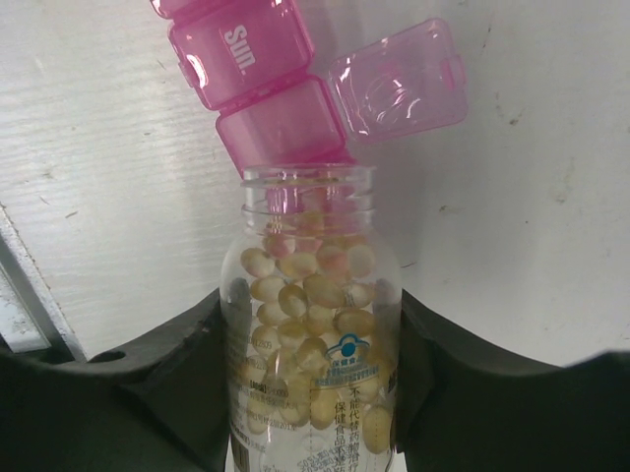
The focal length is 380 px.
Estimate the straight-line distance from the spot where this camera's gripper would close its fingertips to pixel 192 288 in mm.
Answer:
63

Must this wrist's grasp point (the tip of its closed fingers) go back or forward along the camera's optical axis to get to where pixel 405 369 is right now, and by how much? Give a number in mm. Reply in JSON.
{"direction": "back", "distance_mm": 45}

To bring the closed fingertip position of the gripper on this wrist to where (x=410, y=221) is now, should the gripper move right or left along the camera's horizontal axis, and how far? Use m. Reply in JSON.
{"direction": "right", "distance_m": 0.042}

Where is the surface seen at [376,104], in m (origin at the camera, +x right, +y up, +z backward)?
(0.019, 0.042, -0.121)

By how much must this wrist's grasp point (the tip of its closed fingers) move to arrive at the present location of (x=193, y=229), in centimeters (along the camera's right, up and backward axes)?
(-5.1, 2.2, -1.5)

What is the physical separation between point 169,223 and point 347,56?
99 millimetres

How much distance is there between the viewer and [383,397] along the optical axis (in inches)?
3.86

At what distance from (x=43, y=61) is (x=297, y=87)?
0.309ft

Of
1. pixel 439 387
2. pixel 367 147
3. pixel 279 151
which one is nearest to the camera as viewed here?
pixel 439 387

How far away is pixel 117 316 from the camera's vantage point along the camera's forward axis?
0.601 feet

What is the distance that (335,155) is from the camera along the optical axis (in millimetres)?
131

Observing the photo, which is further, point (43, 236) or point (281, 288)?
point (43, 236)

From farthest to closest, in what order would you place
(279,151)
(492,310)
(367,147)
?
1. (492,310)
2. (367,147)
3. (279,151)

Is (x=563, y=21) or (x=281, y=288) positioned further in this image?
(x=563, y=21)

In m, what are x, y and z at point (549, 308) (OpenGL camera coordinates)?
(0.113, -0.034, -0.185)

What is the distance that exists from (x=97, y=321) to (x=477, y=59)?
20.1 centimetres

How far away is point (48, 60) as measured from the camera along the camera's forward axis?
0.136 metres

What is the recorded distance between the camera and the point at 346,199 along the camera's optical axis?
0.089 meters

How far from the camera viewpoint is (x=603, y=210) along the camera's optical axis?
16.4cm

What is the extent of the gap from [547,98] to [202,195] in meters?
0.140

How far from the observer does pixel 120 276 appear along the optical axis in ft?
0.571

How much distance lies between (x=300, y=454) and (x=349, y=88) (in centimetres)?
10.5

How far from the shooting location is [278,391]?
9.0cm

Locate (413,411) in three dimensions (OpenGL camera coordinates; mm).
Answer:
(24, -43, -96)

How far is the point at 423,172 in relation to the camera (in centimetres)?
15.5

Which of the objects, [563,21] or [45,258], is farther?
[45,258]

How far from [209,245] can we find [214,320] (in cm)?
7.3
